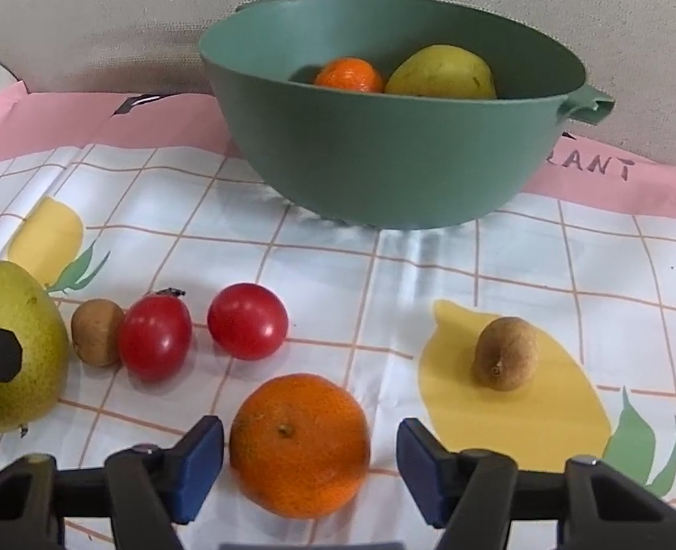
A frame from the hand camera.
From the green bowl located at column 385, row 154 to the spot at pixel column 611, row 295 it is 0.129 meters.
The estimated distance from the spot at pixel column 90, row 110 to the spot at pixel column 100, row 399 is 0.266 meters.
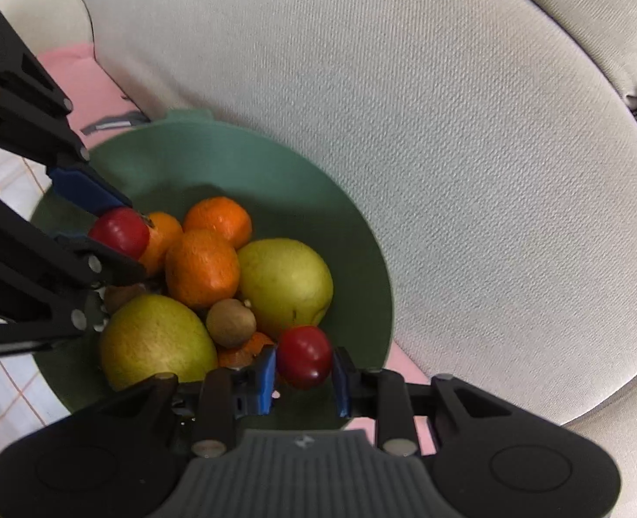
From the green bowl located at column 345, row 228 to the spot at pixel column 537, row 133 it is 0.150 meters.
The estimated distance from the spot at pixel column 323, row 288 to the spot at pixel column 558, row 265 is 0.174 meters.
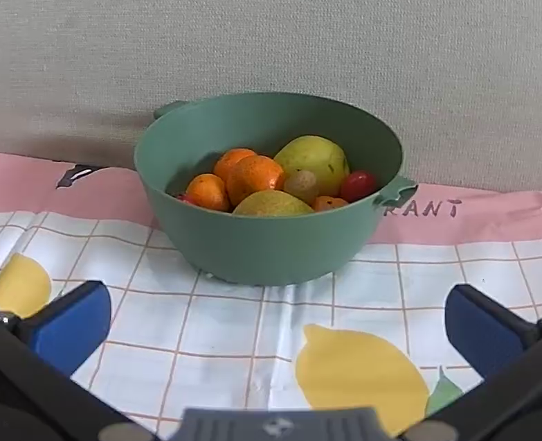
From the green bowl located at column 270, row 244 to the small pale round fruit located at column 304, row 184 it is 0.077 meters.
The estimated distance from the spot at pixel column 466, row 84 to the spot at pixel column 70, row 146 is 0.410 meters.
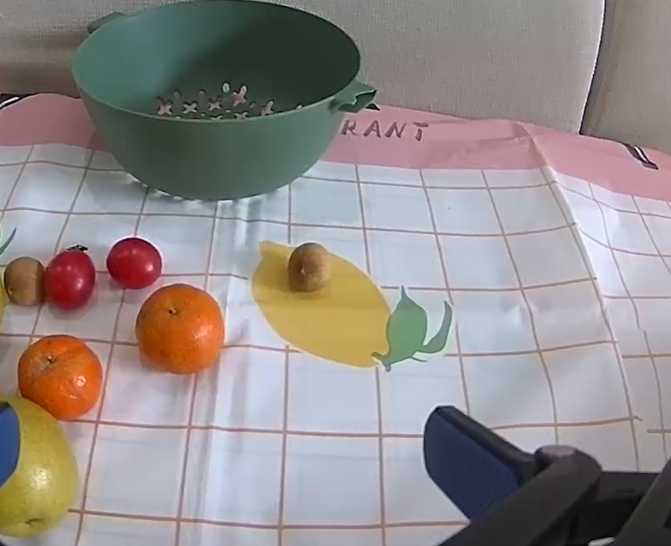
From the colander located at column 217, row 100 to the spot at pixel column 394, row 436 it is 0.318 meters.
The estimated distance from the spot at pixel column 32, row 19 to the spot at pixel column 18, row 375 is 0.359 meters.
